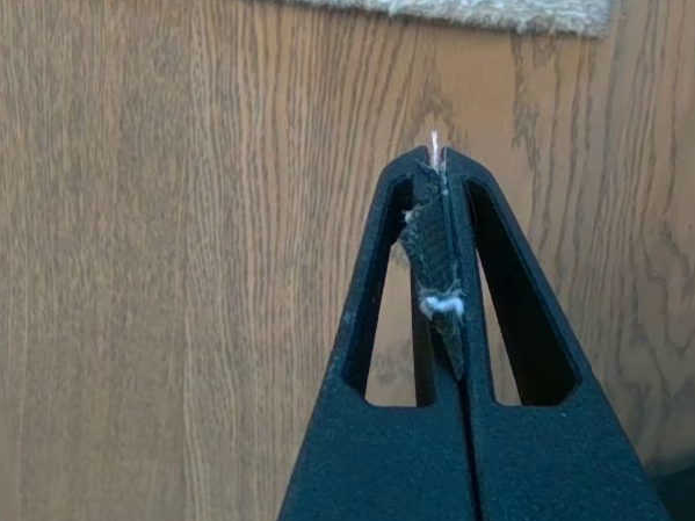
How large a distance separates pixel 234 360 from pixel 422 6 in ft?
0.907

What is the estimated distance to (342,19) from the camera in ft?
1.379

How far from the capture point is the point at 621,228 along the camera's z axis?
0.472m

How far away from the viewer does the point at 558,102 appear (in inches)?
17.18

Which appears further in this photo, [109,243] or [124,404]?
[124,404]

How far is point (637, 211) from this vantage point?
1.526ft

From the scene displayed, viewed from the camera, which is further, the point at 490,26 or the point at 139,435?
the point at 139,435

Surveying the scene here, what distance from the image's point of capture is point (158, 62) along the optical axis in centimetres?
43.7

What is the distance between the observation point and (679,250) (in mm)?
476

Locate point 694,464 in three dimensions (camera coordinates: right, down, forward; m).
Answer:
(0.254, 0.149, 0.552)

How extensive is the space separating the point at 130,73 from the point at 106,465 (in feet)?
1.003

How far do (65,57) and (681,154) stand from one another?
1.215ft

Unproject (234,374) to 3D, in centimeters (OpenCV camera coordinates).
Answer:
(-7.8, 7.9, 53.9)

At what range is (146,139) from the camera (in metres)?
0.461

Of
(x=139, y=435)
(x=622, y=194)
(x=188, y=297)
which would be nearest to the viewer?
(x=622, y=194)

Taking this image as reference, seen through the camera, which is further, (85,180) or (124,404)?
(124,404)

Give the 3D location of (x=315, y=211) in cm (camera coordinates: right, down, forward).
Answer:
(-2.0, -3.1, 47.7)

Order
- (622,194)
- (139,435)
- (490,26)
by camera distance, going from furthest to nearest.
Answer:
(139,435) → (622,194) → (490,26)

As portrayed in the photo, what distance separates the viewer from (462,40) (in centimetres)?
42.3

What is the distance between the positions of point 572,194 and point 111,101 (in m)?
0.285

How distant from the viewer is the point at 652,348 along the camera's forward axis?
1.680 feet

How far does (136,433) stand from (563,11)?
41.4 centimetres

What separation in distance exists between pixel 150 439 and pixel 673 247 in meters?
0.391
